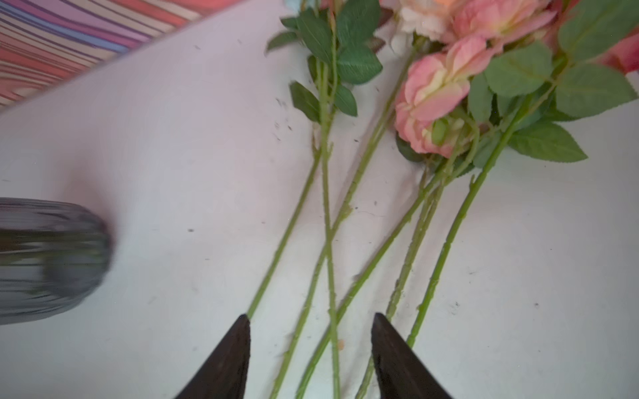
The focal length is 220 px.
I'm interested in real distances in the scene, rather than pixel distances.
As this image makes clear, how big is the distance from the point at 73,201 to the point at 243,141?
21.4cm

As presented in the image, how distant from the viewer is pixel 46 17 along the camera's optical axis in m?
0.274

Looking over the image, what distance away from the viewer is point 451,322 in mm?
175

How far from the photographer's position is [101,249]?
22.2 centimetres

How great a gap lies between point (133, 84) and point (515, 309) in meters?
0.454

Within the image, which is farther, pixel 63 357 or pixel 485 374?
pixel 63 357

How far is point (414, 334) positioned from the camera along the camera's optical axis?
0.577 ft

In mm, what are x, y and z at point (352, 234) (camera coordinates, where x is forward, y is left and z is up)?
(202, -41, -30)

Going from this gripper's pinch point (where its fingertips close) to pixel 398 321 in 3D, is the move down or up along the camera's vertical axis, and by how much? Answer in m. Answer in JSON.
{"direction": "down", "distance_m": 0.043}

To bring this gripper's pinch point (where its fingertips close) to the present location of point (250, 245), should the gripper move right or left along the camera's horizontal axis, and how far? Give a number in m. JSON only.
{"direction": "left", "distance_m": 0.053}

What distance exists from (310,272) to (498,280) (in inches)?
5.92

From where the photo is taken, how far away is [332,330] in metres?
0.187

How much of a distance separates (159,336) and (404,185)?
0.263 metres

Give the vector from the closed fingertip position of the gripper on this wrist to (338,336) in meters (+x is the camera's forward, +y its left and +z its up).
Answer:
(0.092, -0.028, -0.057)

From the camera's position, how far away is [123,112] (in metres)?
0.279

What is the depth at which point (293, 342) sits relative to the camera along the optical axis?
0.190m

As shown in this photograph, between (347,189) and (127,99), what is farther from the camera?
(127,99)

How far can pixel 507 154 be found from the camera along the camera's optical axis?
19.5 centimetres

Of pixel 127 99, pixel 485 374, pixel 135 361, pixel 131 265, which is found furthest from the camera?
pixel 127 99

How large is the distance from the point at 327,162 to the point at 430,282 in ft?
0.430

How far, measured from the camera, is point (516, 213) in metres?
0.184

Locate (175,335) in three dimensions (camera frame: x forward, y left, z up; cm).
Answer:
(20.8, 12.1, -11.9)

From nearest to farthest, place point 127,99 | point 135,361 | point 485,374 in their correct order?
point 485,374 < point 135,361 < point 127,99

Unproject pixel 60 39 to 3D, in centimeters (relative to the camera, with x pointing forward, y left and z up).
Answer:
(29.6, 32.6, 20.0)

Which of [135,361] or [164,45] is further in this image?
[164,45]

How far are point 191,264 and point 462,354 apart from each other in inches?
9.57

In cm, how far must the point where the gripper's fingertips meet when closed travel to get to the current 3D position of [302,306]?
10.8
